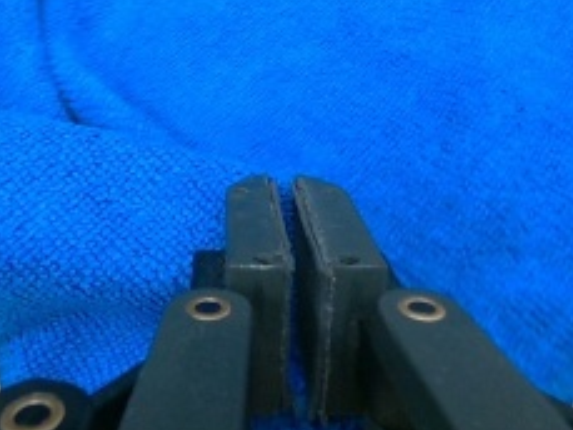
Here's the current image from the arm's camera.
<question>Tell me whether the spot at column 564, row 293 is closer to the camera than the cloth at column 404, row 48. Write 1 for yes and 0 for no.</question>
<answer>1</answer>
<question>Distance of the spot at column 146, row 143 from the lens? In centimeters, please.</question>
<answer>The spot at column 146, row 143 sits about 11.2cm away.</answer>
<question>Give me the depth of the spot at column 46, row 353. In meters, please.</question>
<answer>It's 0.089m away.</answer>
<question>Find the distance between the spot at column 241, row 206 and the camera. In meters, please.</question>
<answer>Roughly 0.095m.</answer>
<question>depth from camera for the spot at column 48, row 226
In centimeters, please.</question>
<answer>9.2cm from the camera.</answer>
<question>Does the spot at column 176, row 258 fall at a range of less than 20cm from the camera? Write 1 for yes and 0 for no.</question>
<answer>1</answer>
